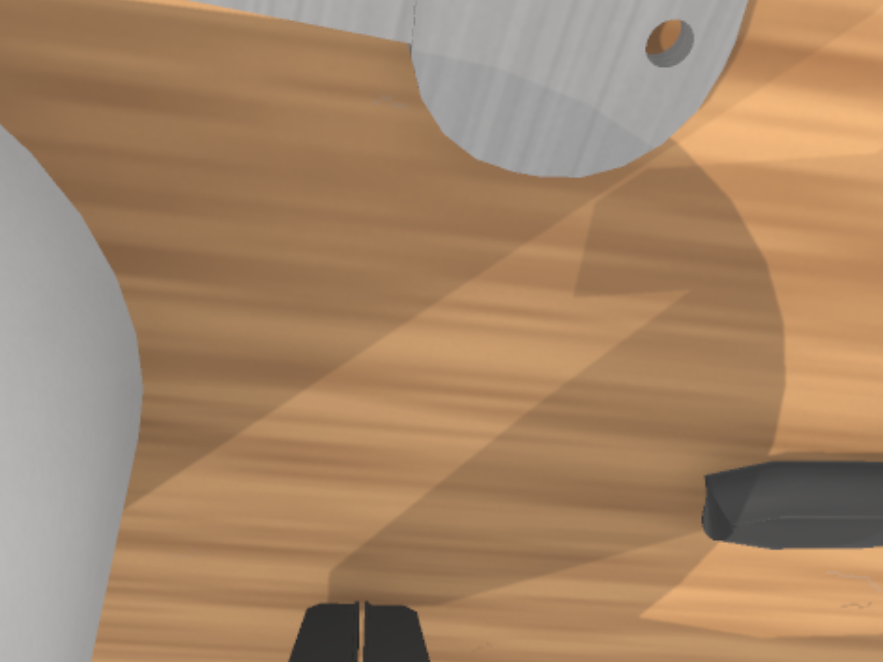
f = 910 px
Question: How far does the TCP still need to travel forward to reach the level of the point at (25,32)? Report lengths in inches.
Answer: Roughly 0.3 inches.

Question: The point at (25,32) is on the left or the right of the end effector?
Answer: Left.

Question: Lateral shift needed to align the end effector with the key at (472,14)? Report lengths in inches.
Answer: 0.3 inches to the right.

